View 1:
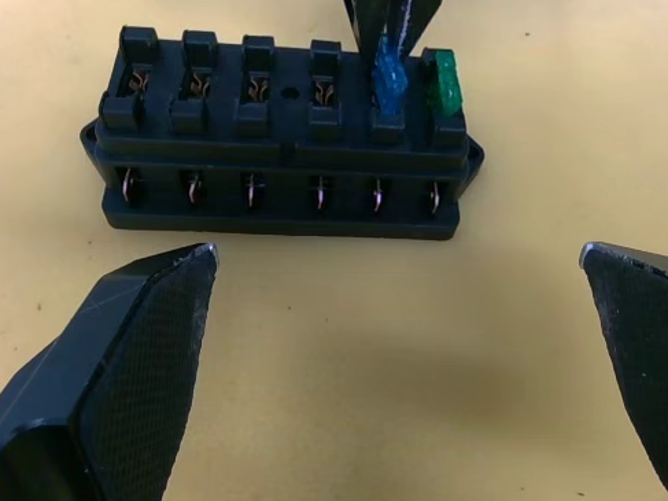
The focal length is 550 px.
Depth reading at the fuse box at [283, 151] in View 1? Around 12.7 cm.
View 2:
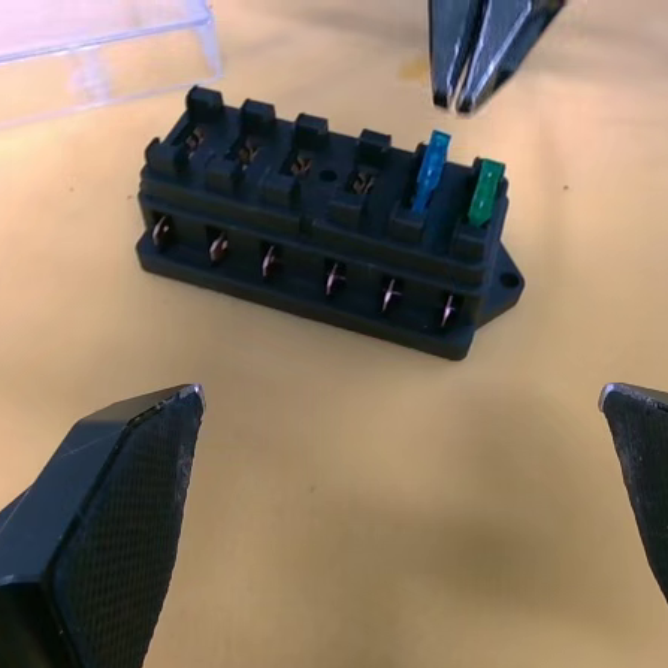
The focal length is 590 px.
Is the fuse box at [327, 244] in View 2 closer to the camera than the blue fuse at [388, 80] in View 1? No.
